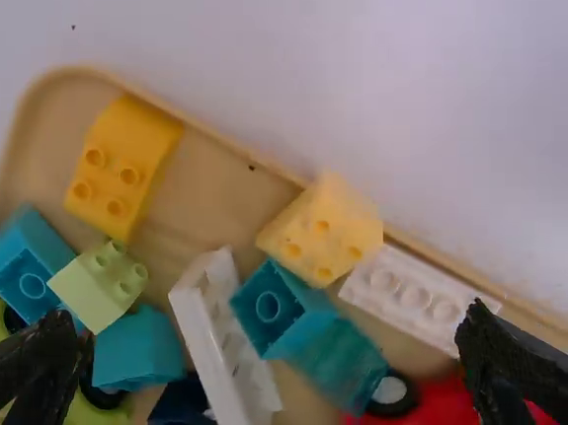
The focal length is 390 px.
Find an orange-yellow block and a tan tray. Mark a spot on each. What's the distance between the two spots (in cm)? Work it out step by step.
Orange-yellow block: pixel (124, 163), depth ≈ 16.1 cm
Tan tray: pixel (207, 140), depth ≈ 17.4 cm
Gap across the image ≈ 3.5 cm
Depth gap = 17.4 − 16.1 = 1.3 cm
Total distance = √(gap across the image² + depth gap²) = √(3.5² + 1.3²) = 3.7 cm
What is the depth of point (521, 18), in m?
0.150
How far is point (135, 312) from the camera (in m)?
0.190
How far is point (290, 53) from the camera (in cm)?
16.3
